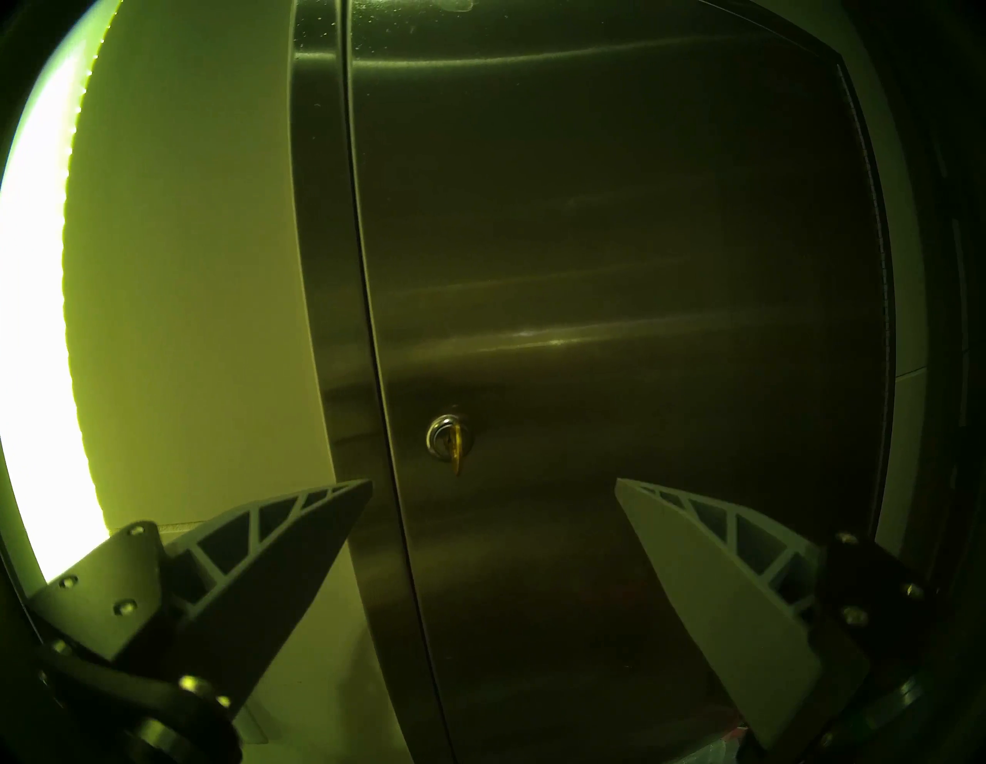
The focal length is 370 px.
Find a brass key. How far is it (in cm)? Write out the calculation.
Location: (455, 462)
Endpoints: (431, 423), (466, 453)
Span in the image = sqrt((466 - 431)**2 + (453 - 423)**2) = 46 px
True span ~ 2.1 cm
Depth = focal length * true span / span in the image = 370 * 2.1 / 46 = 16.9 cm
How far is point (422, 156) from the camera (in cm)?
15.3
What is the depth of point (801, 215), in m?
0.209
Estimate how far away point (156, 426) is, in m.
0.144
